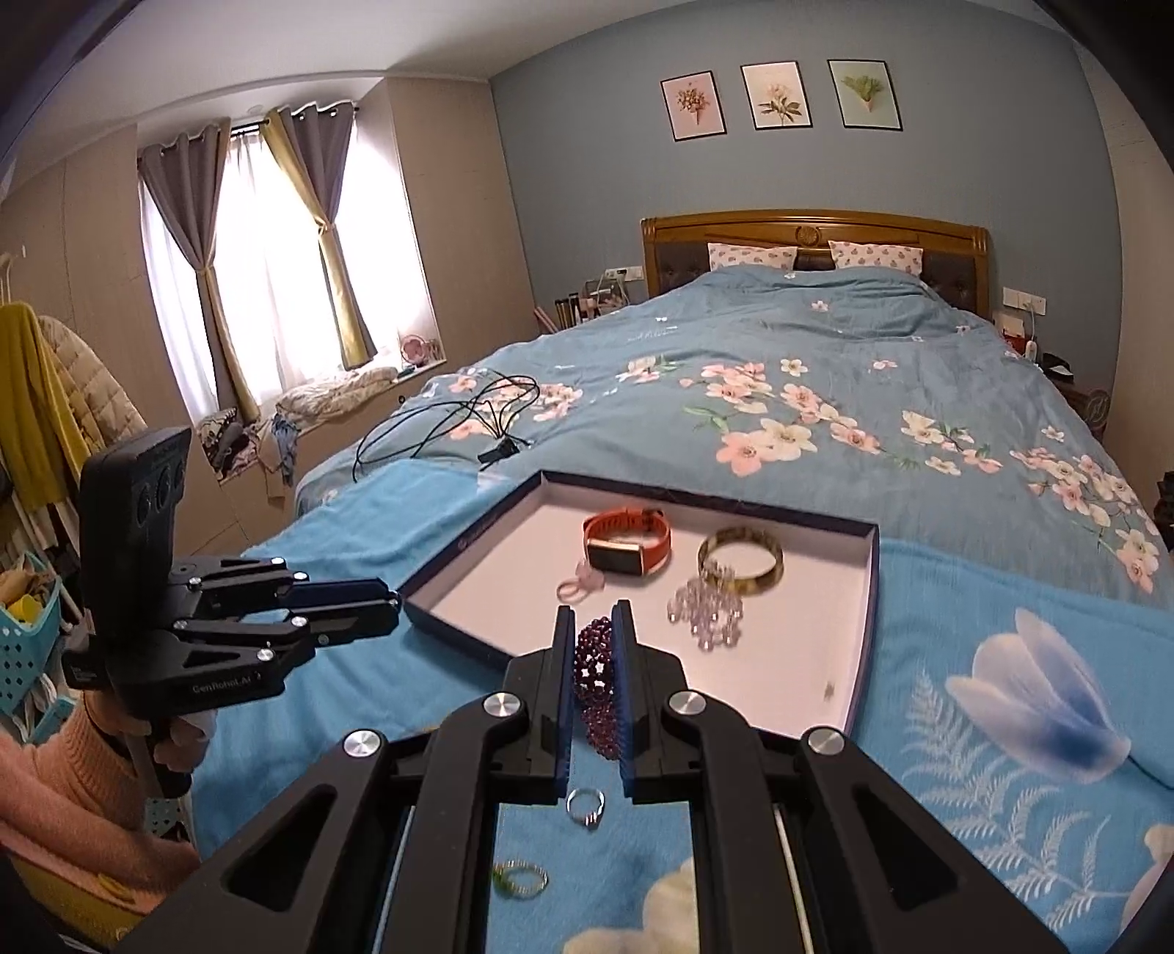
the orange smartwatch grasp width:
63mm.
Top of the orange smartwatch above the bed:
24mm.
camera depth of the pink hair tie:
323mm.
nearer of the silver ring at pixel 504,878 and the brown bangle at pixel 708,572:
The silver ring.
